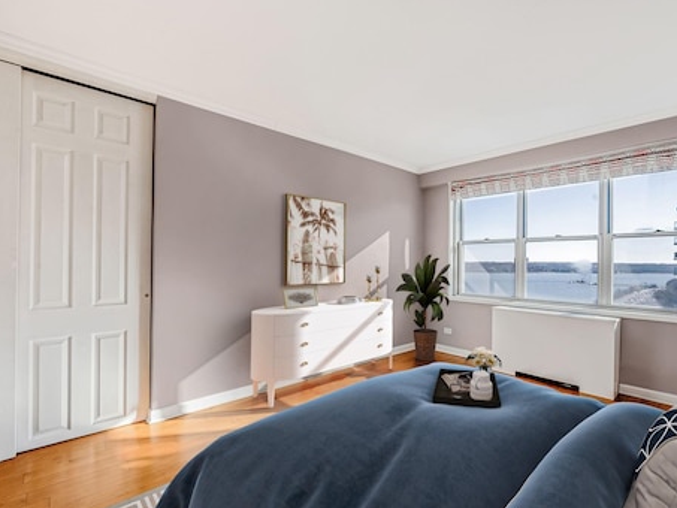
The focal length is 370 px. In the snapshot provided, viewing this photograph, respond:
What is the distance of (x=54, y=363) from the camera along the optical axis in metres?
2.70

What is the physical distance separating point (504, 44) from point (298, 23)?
121 cm

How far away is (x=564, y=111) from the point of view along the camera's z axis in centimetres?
300

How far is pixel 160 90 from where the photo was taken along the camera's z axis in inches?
117

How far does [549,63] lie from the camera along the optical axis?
2.31 meters

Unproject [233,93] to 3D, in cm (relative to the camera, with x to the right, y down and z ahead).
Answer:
(-79, -127, 305)

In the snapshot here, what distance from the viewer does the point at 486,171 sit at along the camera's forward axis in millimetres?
4262

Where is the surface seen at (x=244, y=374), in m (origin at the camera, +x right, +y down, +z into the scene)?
(-0.79, 1.06, 3.41)

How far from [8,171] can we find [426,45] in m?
2.65

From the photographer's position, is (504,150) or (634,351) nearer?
(634,351)

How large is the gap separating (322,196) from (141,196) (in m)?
1.65

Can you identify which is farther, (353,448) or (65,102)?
(65,102)

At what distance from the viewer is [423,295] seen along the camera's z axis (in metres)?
4.43

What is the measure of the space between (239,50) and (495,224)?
131 inches

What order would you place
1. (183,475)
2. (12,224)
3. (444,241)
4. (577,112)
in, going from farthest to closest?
(444,241) → (577,112) → (12,224) → (183,475)

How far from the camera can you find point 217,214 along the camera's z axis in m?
3.28

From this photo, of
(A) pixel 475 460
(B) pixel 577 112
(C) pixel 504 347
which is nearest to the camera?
(A) pixel 475 460

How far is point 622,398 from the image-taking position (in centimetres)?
306

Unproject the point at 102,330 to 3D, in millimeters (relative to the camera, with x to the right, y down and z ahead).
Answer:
(-1629, 540, 2846)

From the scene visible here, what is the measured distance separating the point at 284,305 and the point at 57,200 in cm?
179

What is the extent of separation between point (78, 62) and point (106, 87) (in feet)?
0.68

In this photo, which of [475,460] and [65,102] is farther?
[65,102]

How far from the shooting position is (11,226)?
2513mm
